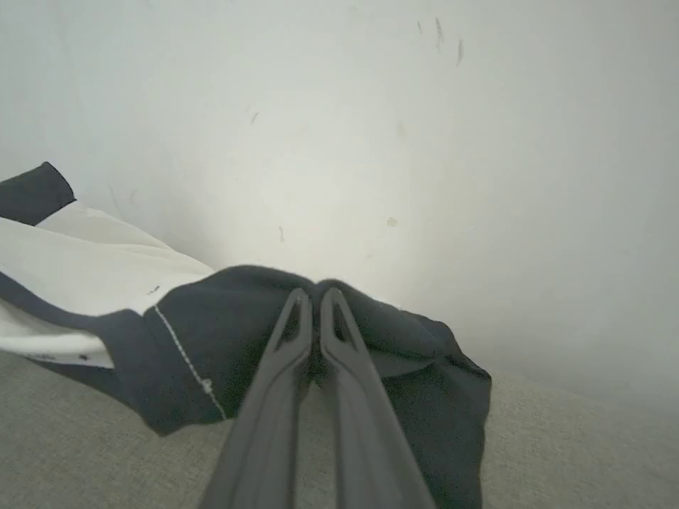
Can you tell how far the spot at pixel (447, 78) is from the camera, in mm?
278 mm

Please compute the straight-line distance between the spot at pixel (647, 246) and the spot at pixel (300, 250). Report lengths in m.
0.321 m

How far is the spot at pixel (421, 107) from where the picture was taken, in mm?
294 mm

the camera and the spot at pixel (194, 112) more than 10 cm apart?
yep

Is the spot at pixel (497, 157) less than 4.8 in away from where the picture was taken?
nope

